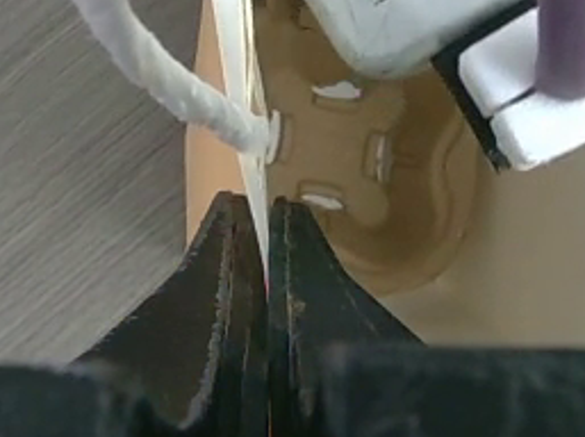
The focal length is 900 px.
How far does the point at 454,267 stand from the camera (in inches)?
9.66

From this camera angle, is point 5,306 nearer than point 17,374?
No

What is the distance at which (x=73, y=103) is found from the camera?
0.36 m

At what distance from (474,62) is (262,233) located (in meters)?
0.04

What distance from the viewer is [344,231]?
246 mm

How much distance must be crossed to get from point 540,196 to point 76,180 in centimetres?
20.2

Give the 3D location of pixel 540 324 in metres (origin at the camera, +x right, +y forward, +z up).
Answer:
(0.061, 0.225, -0.025)

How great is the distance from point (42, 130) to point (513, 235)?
0.672 feet

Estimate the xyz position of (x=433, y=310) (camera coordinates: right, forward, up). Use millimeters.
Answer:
(38, 248, -24)

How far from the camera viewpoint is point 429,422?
3.4cm

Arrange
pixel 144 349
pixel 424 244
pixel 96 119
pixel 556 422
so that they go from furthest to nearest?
pixel 96 119 → pixel 424 244 → pixel 144 349 → pixel 556 422

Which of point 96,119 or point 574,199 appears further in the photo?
point 96,119

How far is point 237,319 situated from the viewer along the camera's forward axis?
9.4 centimetres

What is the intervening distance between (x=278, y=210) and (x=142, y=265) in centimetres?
24.4

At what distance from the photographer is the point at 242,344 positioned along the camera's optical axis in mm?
89

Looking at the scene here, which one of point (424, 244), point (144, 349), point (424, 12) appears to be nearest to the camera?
point (144, 349)

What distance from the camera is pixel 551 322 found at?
22.3 cm

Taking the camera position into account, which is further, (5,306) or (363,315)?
(5,306)

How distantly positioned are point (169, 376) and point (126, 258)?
29.6cm

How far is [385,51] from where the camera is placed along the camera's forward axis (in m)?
0.12

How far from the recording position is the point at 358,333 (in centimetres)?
9.0

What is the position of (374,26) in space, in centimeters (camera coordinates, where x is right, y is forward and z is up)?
(1.1, 11.7, 2.6)

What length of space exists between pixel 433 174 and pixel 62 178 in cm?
17.6
